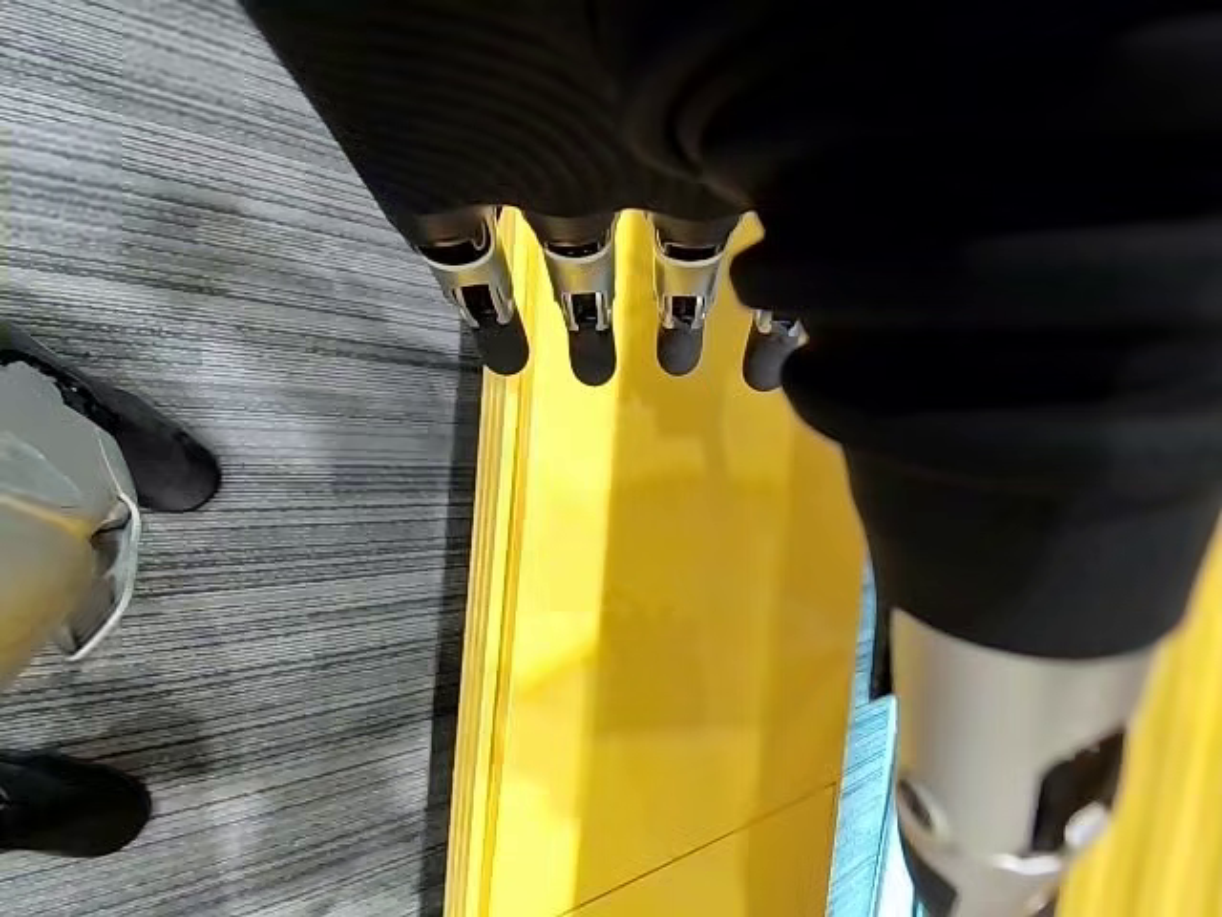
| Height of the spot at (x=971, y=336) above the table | 0.33 m |
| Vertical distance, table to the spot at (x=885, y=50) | 0.32 m |
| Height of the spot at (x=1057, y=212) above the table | 0.33 m |
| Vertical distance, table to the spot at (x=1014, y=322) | 0.33 m |
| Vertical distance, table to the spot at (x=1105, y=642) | 0.33 m |
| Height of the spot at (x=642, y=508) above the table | 0.00 m |
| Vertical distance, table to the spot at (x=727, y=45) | 0.31 m |
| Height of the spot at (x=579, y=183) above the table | 0.28 m |
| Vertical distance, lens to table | 0.35 m |
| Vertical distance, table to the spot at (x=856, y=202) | 0.32 m |
